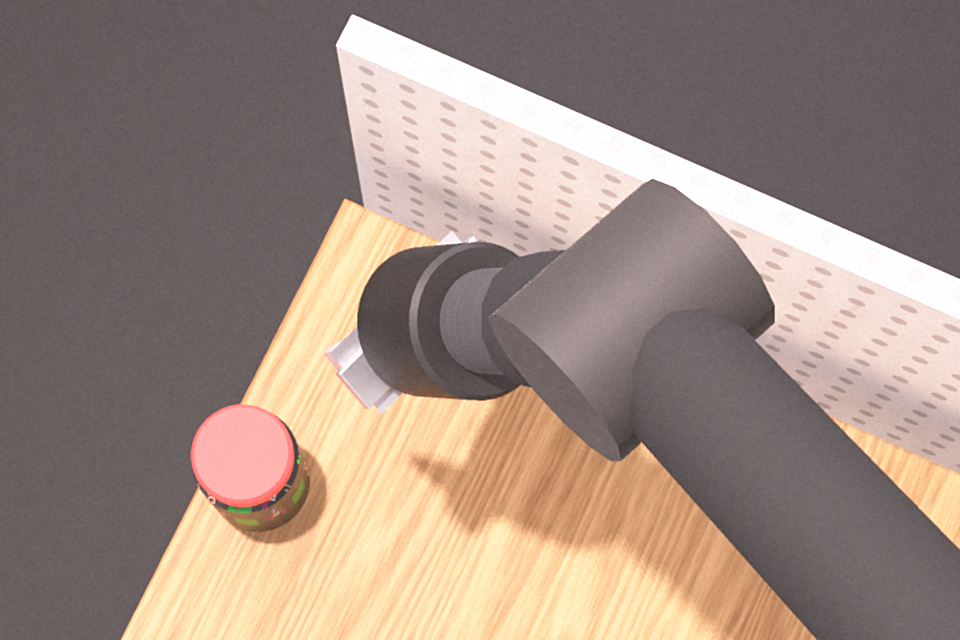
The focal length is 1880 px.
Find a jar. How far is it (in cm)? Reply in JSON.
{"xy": [250, 468], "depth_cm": 104.2}
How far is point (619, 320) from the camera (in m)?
0.697
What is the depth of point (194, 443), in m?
1.046
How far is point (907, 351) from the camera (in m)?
1.088
